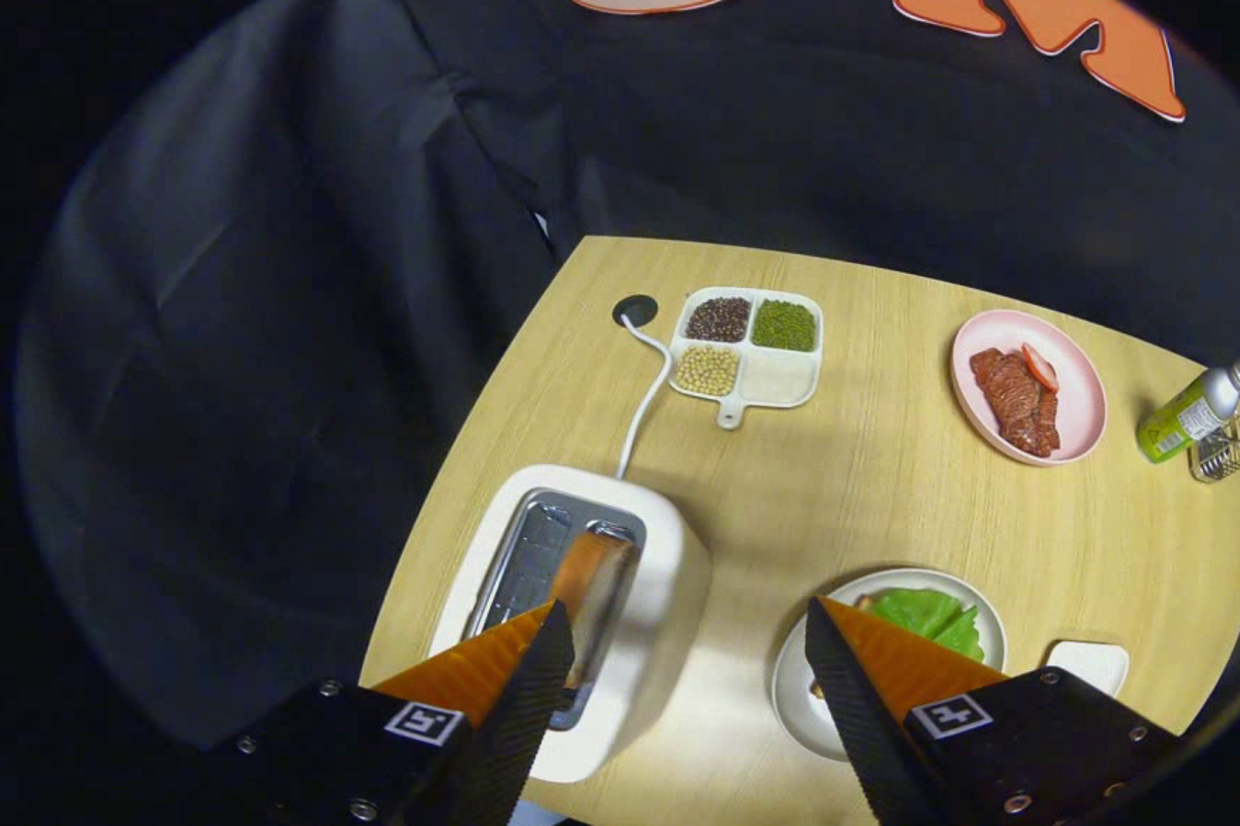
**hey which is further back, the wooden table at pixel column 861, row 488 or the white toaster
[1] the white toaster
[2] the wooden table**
2

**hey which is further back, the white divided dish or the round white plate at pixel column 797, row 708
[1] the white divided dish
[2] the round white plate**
1

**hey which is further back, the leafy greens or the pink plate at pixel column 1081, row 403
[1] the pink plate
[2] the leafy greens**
1

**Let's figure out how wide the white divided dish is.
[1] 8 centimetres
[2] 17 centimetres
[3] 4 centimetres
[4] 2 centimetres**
2

